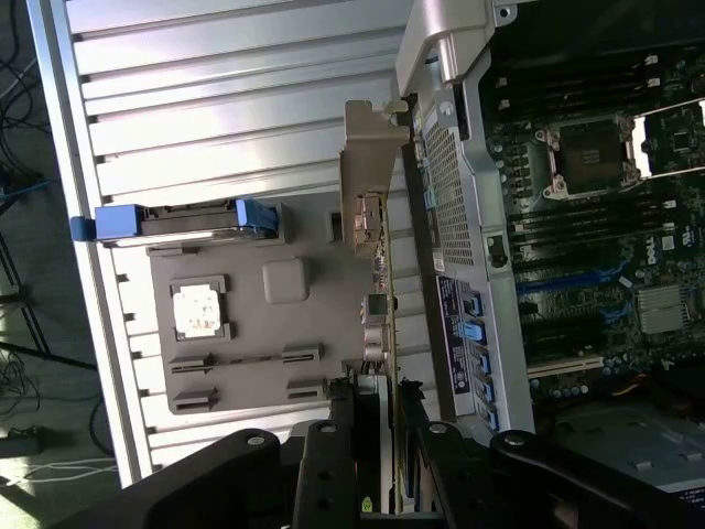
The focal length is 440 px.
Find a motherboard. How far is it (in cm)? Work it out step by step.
Location: (596, 140)
Edges: (591, 58), (622, 385)
Size in pixels = sqrt((622 - 591)^2 + (385 - 58)^2) = 328 px
True size: about 31.4 cm
Distance = focal length * true size / size in pixels = 440 * 31.4 / 328 = 42.1 cm
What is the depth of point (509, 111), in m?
0.410
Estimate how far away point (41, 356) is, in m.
1.196
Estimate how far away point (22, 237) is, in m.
1.260
